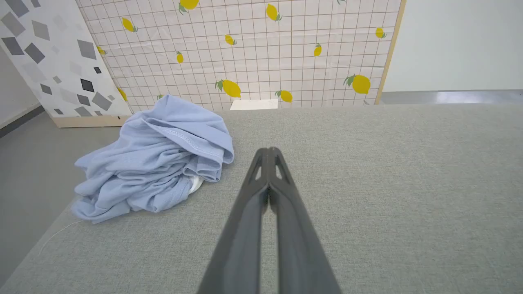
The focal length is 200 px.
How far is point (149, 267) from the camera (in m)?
0.201
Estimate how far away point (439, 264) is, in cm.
17.6
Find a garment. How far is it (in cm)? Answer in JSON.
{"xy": [159, 159], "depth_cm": 23.1}
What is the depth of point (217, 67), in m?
0.892
